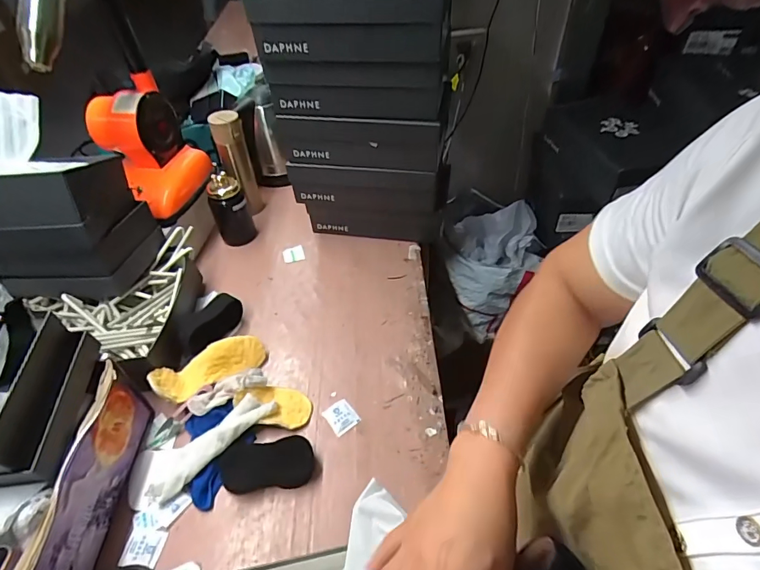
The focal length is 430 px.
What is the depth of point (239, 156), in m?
0.956
